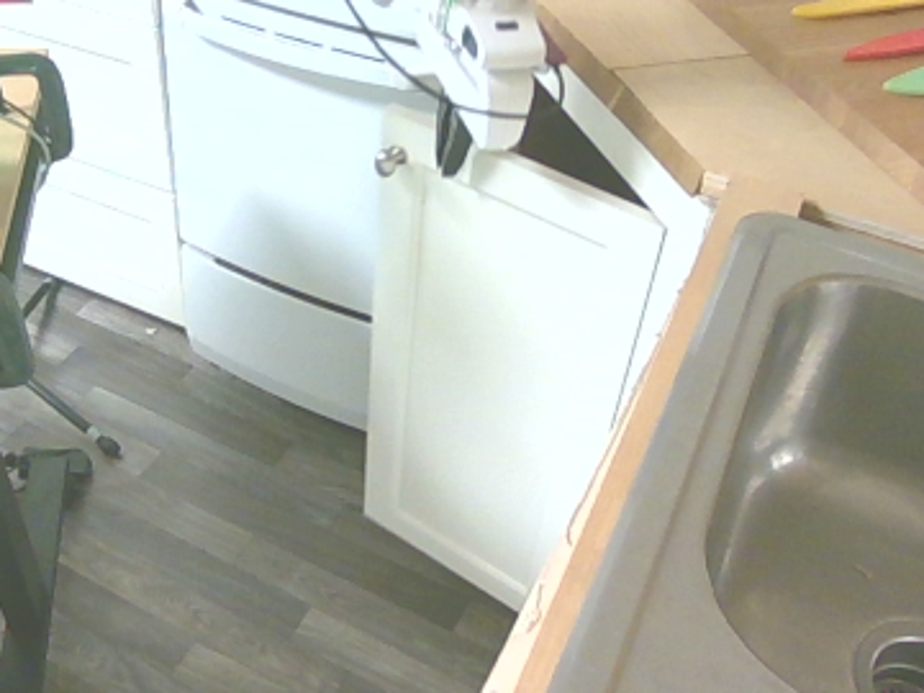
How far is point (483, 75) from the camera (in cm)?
87.9
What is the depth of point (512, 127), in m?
0.903
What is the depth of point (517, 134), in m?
0.910
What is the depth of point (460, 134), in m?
1.002
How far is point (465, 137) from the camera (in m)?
1.007
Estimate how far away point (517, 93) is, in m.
0.886
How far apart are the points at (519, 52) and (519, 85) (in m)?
0.031
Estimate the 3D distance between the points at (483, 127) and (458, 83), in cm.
7.4
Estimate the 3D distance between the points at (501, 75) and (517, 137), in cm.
6.2
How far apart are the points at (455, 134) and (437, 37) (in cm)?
9.7
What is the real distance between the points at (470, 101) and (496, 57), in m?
0.072
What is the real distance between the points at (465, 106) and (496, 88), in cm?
6.6
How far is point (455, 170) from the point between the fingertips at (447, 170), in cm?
1.0
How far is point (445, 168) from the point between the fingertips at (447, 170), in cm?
1.5
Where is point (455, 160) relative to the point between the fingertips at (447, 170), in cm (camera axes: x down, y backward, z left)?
-0.9, 2.0, -0.6
